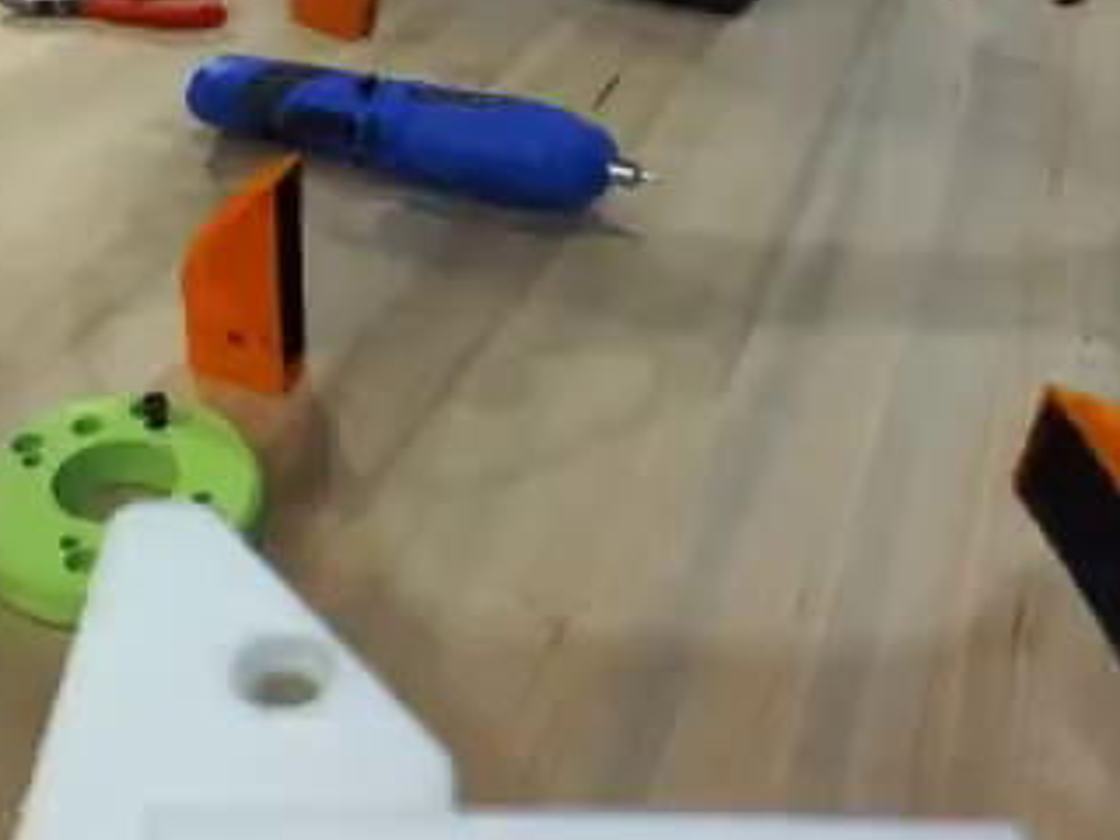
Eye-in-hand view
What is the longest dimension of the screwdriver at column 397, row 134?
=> 21.6 cm
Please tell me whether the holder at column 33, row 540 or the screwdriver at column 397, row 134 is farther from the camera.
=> the screwdriver
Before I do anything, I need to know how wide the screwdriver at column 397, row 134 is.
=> 4.7 cm
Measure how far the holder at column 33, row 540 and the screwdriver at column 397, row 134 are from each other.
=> 27.0 cm
